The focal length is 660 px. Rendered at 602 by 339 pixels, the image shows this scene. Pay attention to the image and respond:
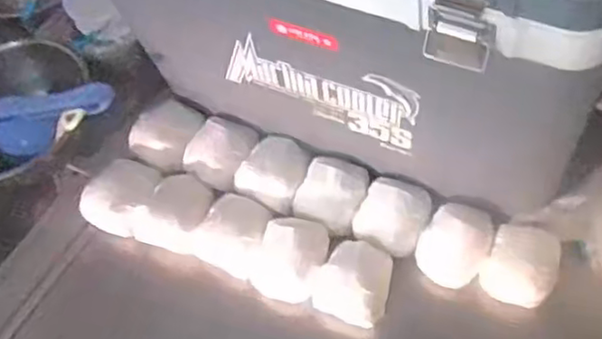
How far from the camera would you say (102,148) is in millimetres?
833

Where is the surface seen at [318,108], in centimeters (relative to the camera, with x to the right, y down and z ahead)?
(1.9, -6.0, 63.8)

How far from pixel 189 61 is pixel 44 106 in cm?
19.8

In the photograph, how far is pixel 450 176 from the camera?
647mm

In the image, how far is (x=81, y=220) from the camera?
2.601ft

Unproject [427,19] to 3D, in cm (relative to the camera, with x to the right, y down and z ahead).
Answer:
(8.9, -10.5, 44.5)

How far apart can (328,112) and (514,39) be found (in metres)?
0.247

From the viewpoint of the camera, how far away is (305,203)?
2.358 ft

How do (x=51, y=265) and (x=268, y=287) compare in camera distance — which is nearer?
(x=268, y=287)

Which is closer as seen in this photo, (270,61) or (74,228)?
(270,61)

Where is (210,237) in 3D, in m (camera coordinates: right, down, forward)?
(-0.089, 0.067, 0.714)

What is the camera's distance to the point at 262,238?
0.703 metres

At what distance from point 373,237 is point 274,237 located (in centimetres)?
10.1

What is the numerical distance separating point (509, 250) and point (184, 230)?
331 millimetres

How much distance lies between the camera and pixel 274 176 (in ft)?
2.434

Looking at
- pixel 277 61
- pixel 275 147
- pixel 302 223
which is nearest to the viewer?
pixel 277 61

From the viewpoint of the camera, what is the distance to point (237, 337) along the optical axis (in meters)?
0.736

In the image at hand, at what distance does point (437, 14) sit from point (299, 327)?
39.7 centimetres

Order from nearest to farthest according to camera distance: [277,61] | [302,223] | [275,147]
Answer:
[277,61], [302,223], [275,147]

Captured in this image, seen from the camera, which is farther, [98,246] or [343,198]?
[98,246]

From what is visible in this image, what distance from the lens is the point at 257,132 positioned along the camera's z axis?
30.59 inches

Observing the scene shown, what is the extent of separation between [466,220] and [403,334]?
133 mm

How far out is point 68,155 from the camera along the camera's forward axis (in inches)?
33.16
